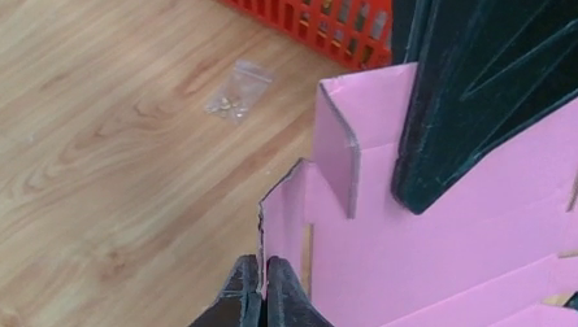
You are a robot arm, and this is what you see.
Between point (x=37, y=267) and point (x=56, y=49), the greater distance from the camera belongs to point (x=56, y=49).
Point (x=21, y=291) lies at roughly 0.428 m from the camera.
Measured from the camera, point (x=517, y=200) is 0.200 m away.
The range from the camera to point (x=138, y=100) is 0.502 m.
